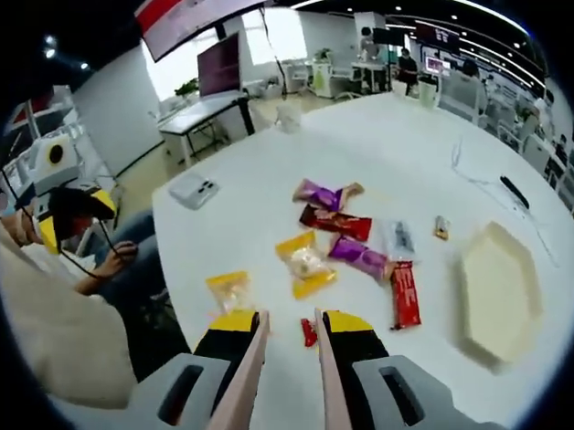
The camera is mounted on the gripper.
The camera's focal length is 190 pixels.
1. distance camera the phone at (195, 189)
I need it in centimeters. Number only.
36.8
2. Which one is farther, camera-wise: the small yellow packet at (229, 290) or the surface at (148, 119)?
surface at (148, 119)
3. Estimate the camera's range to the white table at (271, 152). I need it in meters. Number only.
0.436
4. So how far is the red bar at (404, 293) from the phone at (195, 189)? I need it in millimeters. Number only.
399
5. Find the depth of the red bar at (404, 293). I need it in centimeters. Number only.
16.7
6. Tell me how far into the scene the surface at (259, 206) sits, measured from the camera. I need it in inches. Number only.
12.4
